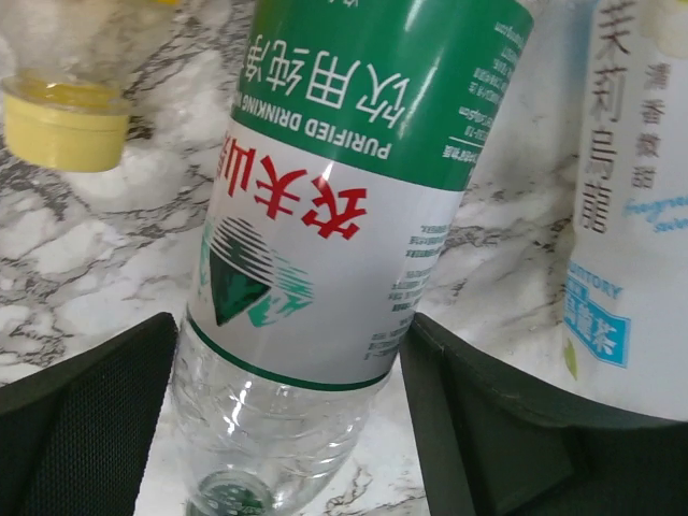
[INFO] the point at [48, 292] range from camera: 16.1 centimeters.
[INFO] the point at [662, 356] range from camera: 13.0 centimeters.
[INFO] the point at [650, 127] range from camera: 11.6 centimeters.
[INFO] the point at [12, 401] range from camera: 7.3 centimeters.
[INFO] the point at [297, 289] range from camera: 10.2 centimeters.
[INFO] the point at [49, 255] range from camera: 15.6 centimeters.
